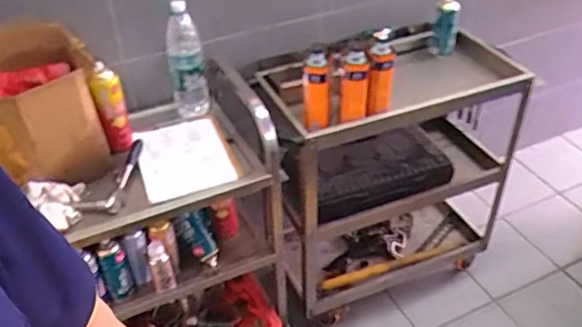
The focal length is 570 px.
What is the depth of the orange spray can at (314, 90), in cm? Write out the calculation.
Edge pixels: (316, 49), (316, 130)
True size ≈ 19.9 cm
Size in pixels = 130 − 49 = 81 px
Depth = focal length × true size / size in pixels = 570 × 19.9 / 81 = 140.0 cm
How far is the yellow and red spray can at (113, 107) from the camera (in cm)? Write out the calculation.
Edge pixels: (96, 60), (126, 151)
True size ≈ 23.6 cm
Size in pixels = √((126 − 96)² + (151 − 60)²) = 96 px
Depth = focal length × true size / size in pixels = 570 × 23.6 / 96 = 140.1 cm
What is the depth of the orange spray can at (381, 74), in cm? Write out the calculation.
Edge pixels: (382, 42), (380, 113)
True size ≈ 17.9 cm
Size in pixels = √((382 − 380)² + (113 − 42)²) = 71 px
Depth = focal length × true size / size in pixels = 570 × 17.9 / 71 = 143.7 cm
